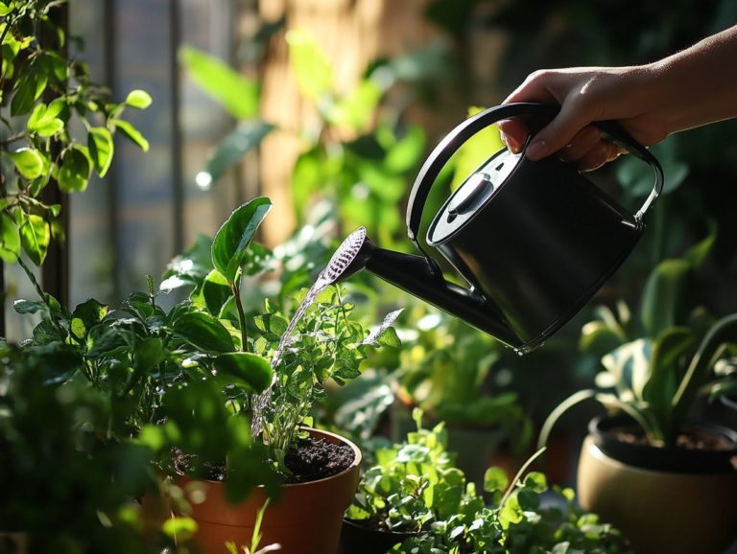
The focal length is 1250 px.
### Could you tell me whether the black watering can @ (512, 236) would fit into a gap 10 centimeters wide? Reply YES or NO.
NO

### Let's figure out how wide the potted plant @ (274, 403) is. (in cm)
I'd estimate 17.6 centimeters.

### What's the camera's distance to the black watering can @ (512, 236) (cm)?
91.2 centimeters from the camera.

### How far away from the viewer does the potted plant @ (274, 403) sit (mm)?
Estimated at 922 millimeters.

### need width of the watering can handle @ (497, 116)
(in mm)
I'd say 160 millimeters.

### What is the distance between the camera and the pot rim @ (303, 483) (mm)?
862 millimeters or so.

